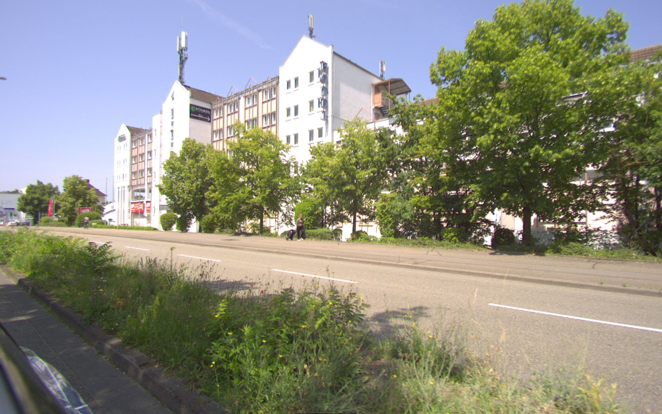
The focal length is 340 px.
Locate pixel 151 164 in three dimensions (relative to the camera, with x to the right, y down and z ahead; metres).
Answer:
(-29.98, -6.94, 59.30)

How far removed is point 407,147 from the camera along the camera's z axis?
732 inches

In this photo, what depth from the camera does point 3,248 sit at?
9.73 m

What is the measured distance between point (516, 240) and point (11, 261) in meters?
19.5

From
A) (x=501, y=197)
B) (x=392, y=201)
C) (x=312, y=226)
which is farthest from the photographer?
(x=312, y=226)

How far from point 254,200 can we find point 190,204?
7780 mm

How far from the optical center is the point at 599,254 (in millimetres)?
12215

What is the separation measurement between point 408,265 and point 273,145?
18170 millimetres

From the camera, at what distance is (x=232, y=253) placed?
50.4ft

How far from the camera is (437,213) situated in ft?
52.5

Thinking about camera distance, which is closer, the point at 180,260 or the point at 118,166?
the point at 180,260

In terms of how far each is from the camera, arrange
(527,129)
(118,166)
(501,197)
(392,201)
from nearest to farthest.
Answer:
(527,129) < (501,197) < (392,201) < (118,166)

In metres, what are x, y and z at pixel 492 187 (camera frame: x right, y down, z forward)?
(6.82, -0.73, 14.06)

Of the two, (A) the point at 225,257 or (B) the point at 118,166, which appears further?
(B) the point at 118,166

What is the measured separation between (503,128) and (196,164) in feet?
83.4

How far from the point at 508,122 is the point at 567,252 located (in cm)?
535

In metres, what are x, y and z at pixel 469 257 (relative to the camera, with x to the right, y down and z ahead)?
(5.32, 1.86, 12.77)

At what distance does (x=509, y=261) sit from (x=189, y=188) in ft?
82.8

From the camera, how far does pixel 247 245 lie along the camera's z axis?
1855 centimetres

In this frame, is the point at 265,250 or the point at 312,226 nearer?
the point at 265,250

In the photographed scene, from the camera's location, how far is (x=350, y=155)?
1859cm

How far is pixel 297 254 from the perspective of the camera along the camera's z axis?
14572 millimetres

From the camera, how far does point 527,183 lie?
13.0 meters
